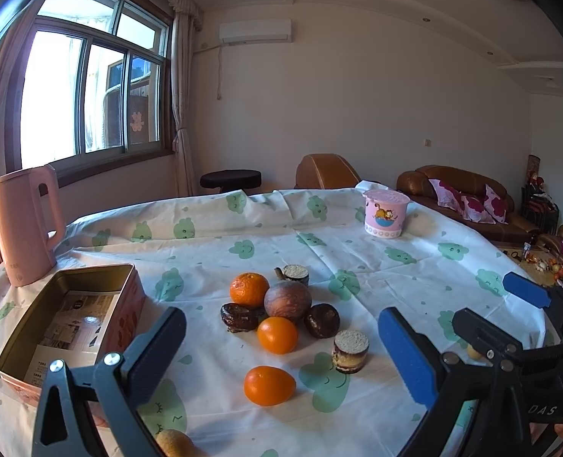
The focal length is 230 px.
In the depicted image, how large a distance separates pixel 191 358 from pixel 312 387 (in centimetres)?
11.4

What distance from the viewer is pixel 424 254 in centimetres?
38.0

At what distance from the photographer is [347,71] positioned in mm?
2090

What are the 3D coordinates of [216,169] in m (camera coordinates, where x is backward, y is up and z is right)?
(-2.531, 0.679, -0.735)

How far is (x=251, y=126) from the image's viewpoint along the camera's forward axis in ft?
7.767

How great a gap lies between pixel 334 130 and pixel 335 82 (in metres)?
0.572

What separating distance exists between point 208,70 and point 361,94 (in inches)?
68.47

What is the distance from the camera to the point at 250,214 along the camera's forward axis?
0.468 metres

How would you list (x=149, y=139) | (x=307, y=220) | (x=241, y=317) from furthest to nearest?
(x=149, y=139) > (x=307, y=220) > (x=241, y=317)

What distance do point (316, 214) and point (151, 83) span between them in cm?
233.3

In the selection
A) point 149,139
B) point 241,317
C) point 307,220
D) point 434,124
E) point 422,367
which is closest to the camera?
point 422,367

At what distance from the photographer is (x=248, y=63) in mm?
2091

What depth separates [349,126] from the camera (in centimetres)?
233.2

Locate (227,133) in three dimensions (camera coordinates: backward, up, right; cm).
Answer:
(-239.1, 106.8, -60.1)

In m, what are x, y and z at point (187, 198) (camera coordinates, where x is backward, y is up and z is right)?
(-0.475, 0.066, -0.203)

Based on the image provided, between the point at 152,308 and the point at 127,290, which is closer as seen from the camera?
the point at 127,290

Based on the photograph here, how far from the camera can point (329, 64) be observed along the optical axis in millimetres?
2071

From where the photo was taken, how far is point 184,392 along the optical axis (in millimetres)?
146

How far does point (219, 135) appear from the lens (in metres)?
2.394

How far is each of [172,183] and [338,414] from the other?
2.435 metres

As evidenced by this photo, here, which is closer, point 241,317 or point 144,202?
point 241,317

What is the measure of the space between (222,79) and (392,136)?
2.028 m

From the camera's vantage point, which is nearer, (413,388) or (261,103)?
(413,388)
